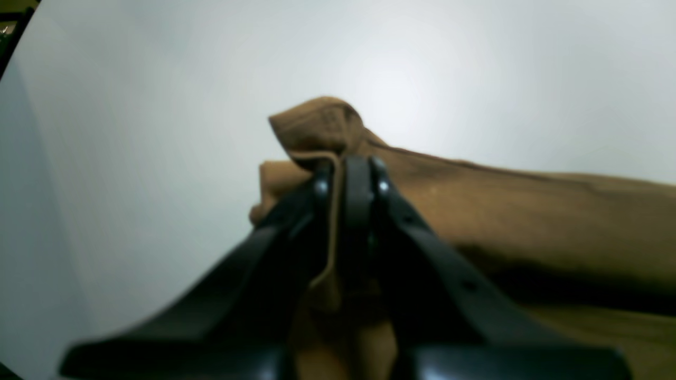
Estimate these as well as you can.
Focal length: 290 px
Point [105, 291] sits 16 cm from the camera.
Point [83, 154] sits 18 cm from the camera.
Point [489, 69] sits 18 cm from the camera.
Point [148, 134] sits 18 cm from the camera.
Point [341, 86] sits 18 cm from the camera.
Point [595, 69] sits 18 cm from the camera.
